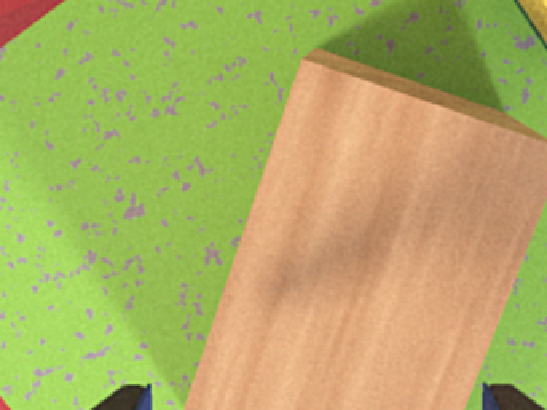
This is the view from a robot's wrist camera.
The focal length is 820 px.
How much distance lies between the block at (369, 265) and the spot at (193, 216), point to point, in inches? 3.5
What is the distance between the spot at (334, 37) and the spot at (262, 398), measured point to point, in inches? 4.3
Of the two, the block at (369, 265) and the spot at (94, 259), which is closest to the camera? block at (369, 265)
